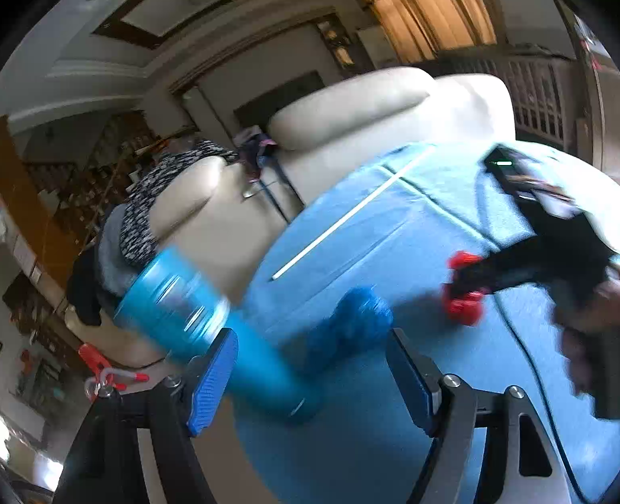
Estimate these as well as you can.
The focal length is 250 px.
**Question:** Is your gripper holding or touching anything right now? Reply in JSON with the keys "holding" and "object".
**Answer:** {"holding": false, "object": null}

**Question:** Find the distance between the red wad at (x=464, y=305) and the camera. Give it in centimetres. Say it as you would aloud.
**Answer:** twenty-one centimetres

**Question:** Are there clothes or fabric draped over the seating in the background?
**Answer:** Yes, dark and patterned fabric is draped over the seating on the left.

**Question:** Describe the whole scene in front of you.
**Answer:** I'm in a living room, looking at a table with a blue covering that holds a blue crumpled wad, a red crumpled wad, a thin white stick and a blue cylindrical container. At the right, a hand is holding another black gripper-like device with a cable. Cream-coloured sofa seating, with some clothes draped over it, and a staircase are in the background.

